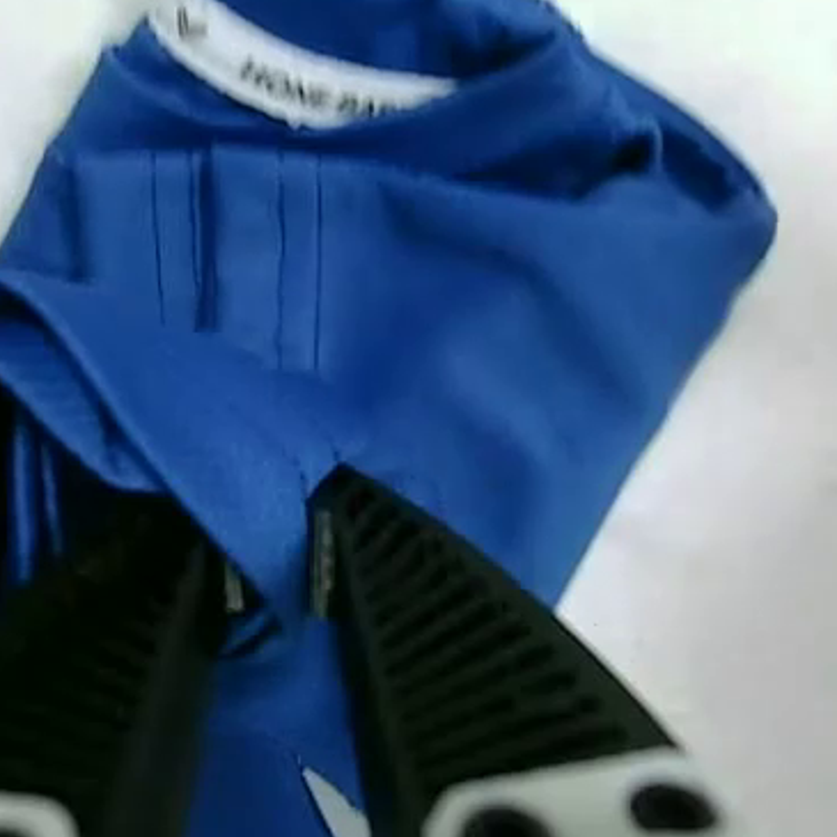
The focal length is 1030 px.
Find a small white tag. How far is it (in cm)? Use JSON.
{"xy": [278, 79], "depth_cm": 17.5}
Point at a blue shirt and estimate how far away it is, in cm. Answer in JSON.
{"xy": [544, 257], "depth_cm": 17.3}
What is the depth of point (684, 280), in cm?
17.7
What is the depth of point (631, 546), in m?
0.204
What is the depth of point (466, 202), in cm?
17.3
